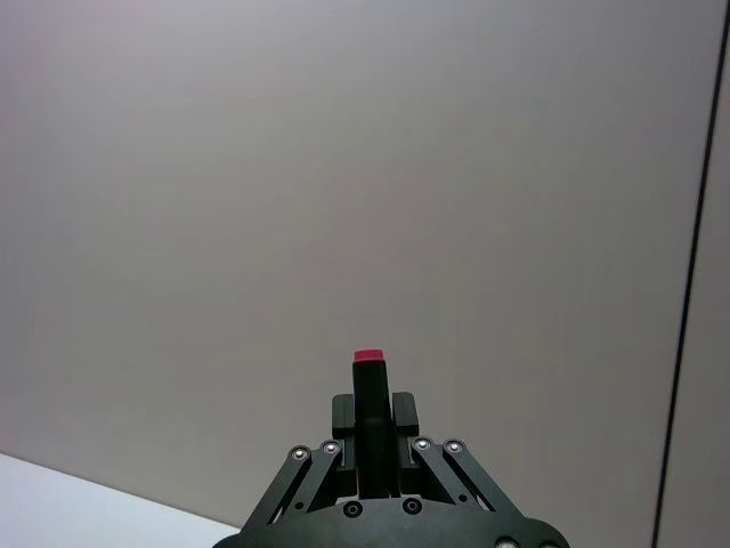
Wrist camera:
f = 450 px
Depth estimate for the surface at column 687, row 166, please. (Unit: cm) Say it as you would aloud.

thirty-four centimetres

For the surface at column 46, row 38 and the surface at column 489, row 336, whose distance to the camera is larger?

the surface at column 46, row 38

I'd like to know the distance between the surface at column 687, row 166 and the surface at column 46, row 38. (Unit: cm) Say it as you would aloud.

sixty-four centimetres

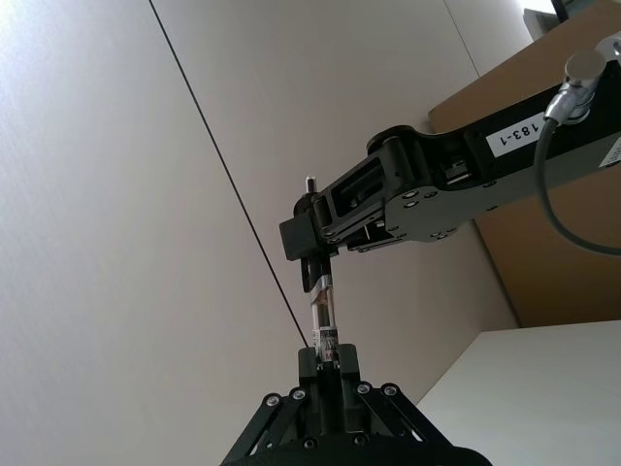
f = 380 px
Depth estimate for the pen at pixel column 322, row 316, please. (Unit: cm) Say it as you would aloud.

eighteen centimetres

For the surface at column 548, row 247 and the surface at column 39, row 280, whose distance to the camera is larger?

the surface at column 548, row 247

I'd like to know the distance between the pen at pixel column 322, row 316 and the surface at column 229, row 176. (Unit: cm) Say it as you would aloud.

forty-four centimetres

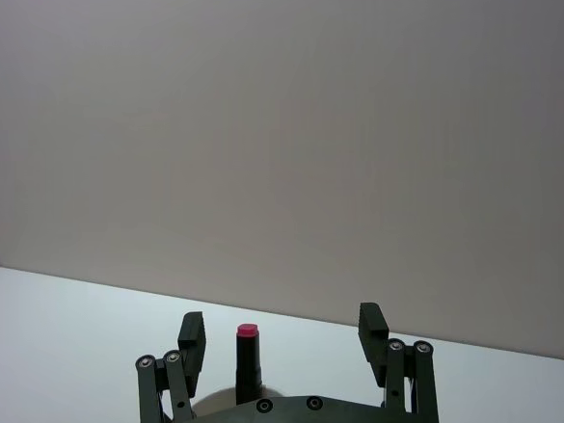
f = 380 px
Depth estimate for the surface at column 150, row 238, please. (Unit: cm) Say it as you would aloud.

fifty-nine centimetres

For the surface at column 365, row 253 and the surface at column 77, row 140, whose distance to the camera is larger?

the surface at column 77, row 140

I'd like to know the distance between the surface at column 441, row 367 and the surface at column 483, row 93. (Unit: cm) Say it as you would aloud.

twenty-eight centimetres

